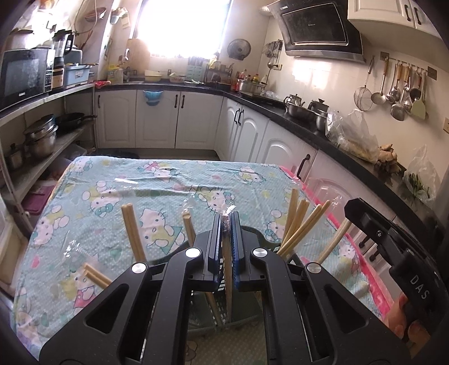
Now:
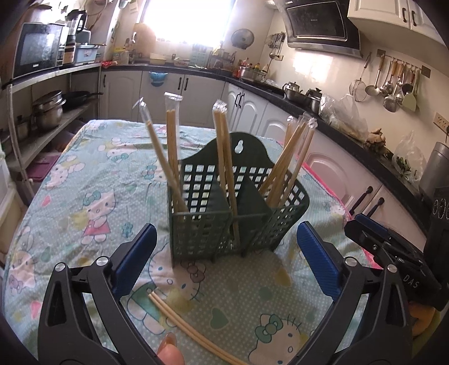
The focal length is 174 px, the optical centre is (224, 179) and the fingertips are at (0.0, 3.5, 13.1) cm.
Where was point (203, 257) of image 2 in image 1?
[194, 335]
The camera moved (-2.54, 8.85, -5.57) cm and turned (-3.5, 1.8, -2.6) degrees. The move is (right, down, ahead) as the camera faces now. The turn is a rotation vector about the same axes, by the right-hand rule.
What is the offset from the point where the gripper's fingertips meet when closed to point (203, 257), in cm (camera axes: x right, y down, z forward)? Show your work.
Same point in image 1: (194, 335)
Lens distortion: too large to triangulate
Estimated depth ≈ 22.4 cm
Right of the camera ≈ -2.9 cm
Down from the camera ≈ 10.9 cm
From the fingertips = (right, down, depth) - fingertips = (-2.9, 10.9, 22.4) - (0.0, 3.5, 13.1) = (-2.9, 7.4, 9.3) cm
Is that point where the fingertips would close? no
